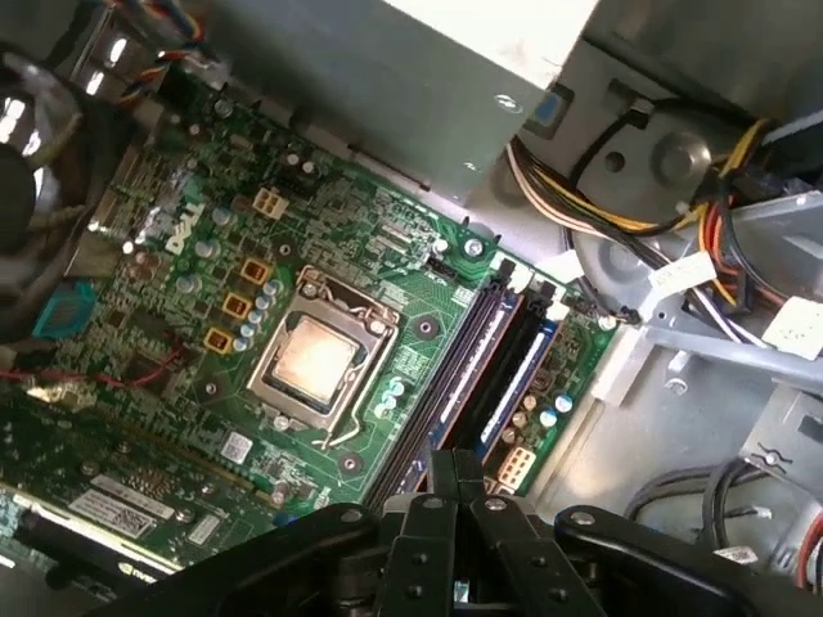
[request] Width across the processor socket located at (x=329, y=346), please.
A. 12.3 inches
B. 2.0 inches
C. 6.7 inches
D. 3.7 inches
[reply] B. 2.0 inches
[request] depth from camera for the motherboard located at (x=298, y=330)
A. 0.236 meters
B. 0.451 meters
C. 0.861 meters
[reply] A. 0.236 meters
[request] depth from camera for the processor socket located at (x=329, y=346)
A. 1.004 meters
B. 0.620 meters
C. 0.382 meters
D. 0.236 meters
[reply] D. 0.236 meters
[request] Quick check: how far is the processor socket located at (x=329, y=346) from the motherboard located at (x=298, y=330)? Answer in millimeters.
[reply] 16 millimeters
